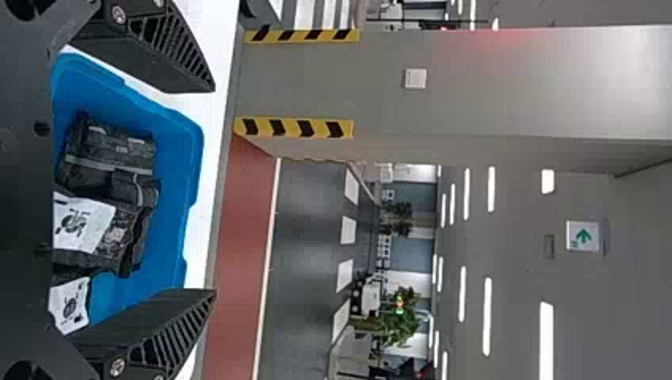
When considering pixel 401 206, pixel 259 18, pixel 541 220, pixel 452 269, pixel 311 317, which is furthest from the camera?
pixel 401 206

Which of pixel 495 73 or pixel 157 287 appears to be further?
pixel 495 73

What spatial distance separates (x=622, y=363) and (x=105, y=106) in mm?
3188

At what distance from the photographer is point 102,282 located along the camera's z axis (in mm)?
445

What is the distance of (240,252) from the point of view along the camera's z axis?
2694 mm

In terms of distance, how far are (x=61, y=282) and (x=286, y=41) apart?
225.8cm

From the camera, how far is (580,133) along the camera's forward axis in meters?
1.900

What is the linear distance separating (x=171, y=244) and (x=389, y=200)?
10.298 meters

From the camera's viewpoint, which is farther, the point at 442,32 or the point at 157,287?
the point at 442,32

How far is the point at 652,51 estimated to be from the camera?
1.889 meters

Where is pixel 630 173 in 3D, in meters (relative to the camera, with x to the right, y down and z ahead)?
(2.079, -0.110, 2.450)

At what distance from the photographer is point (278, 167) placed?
129.68 inches

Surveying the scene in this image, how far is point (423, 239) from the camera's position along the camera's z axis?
10.286 meters

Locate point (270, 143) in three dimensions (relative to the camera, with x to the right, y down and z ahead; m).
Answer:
(-0.517, -0.334, 2.528)

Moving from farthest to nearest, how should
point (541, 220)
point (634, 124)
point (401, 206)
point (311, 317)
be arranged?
point (401, 206)
point (311, 317)
point (541, 220)
point (634, 124)

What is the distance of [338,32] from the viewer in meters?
2.260

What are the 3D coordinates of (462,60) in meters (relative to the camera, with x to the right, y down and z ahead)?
(0.738, -0.779, 2.085)

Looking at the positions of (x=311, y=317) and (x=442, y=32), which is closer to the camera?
(x=442, y=32)

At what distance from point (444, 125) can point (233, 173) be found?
1.522 m

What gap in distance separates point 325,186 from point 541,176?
2.744m

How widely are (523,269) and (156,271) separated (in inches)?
174.93

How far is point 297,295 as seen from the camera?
13.201 feet

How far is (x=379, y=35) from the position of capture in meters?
2.206
